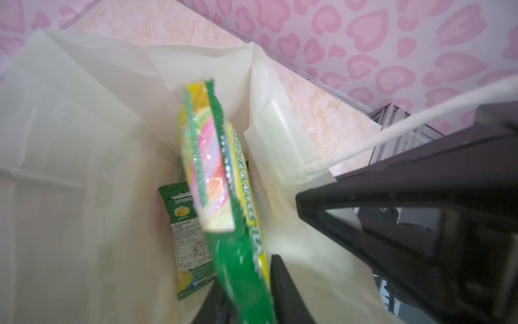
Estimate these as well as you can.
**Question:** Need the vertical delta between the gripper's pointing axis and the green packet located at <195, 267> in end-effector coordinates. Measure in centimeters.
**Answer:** 13 down

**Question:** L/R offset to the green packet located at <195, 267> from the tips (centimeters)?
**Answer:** 7 left

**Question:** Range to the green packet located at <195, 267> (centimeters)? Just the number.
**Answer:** 23

